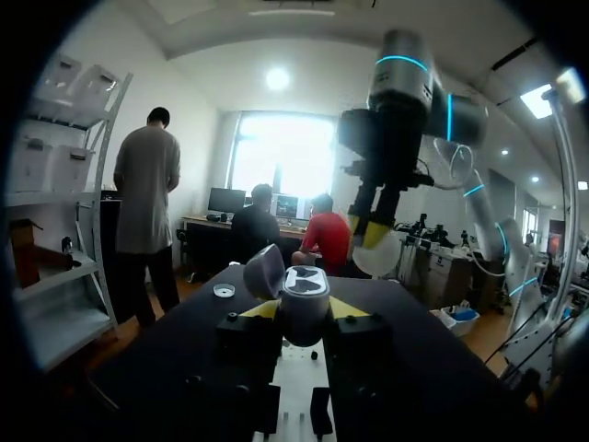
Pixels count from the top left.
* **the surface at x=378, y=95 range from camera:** 194 mm.
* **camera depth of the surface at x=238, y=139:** 2875 mm.
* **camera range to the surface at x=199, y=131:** 2256 mm.
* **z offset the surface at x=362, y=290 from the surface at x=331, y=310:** 521 mm.
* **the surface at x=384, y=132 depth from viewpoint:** 182 mm.
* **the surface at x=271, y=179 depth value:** 2910 mm.
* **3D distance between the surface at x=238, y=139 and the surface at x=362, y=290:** 3075 mm.
